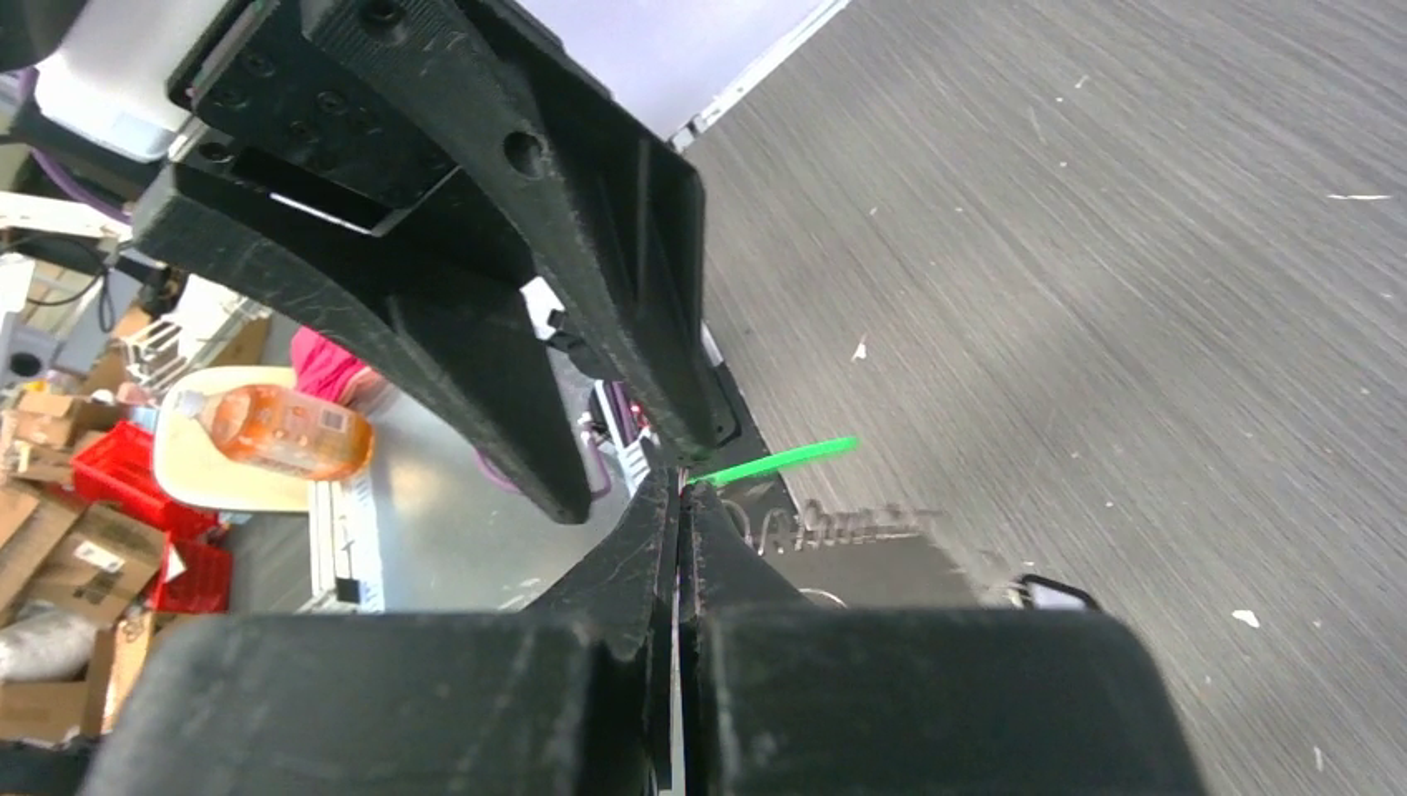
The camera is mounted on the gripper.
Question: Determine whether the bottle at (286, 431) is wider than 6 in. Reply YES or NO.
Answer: NO

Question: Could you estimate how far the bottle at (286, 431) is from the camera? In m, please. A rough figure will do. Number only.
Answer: 0.78

